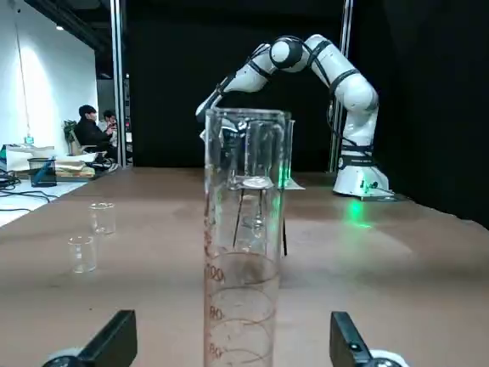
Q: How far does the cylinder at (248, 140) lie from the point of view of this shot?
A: The cylinder lies at roughly 11.4 centimeters from the camera.
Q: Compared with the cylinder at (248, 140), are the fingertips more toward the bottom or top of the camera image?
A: The fingertips are nearer the bottom of the camera image than the cylinder at (248, 140).
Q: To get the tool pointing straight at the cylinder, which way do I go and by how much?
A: To center the cylinder on the tool axis, the gripper moves 0.7 centimeters to the right and 7.9 centimeters up.
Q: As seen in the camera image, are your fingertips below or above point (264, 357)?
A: The fingertips appear above point (264, 357) in the camera image.
